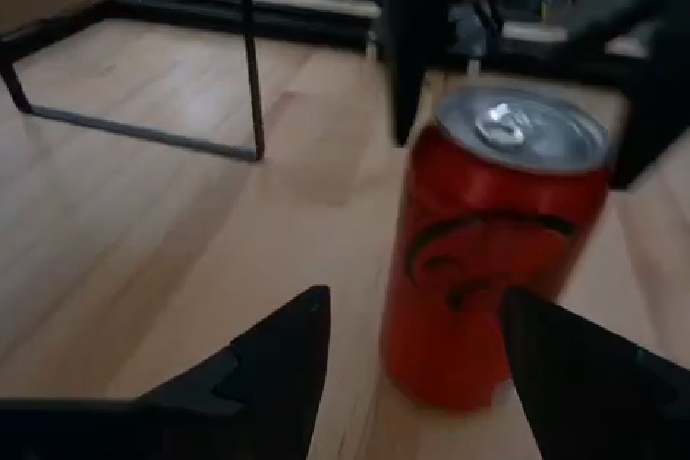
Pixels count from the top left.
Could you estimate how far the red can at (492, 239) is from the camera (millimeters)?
137 millimeters.

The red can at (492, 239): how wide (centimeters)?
Around 5.4 centimeters across.

